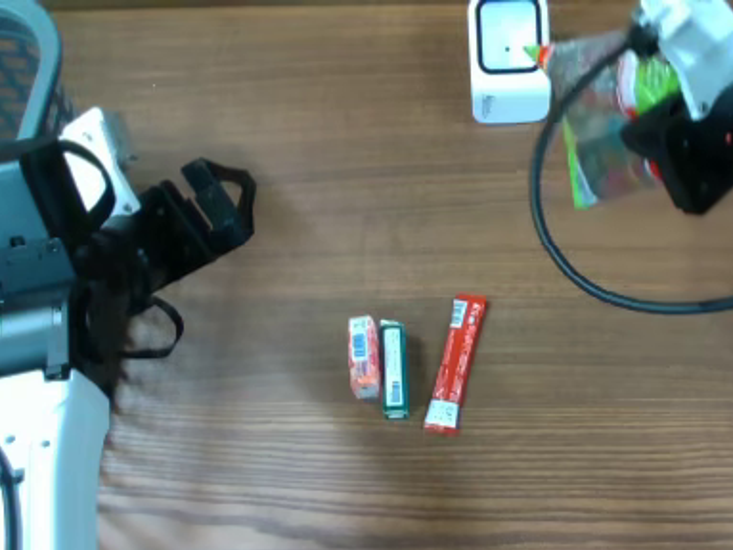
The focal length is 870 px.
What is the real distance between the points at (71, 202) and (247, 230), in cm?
13.4
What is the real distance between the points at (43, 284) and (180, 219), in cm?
12.3
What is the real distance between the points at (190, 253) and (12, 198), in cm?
14.7
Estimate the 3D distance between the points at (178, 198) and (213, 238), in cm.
3.7
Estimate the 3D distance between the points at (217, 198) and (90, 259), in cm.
10.6
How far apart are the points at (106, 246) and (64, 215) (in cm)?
5.0
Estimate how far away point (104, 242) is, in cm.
58.8
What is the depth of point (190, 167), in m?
0.64
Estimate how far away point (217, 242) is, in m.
0.65
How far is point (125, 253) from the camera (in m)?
0.59
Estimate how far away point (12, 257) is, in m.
0.52
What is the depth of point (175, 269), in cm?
64.9
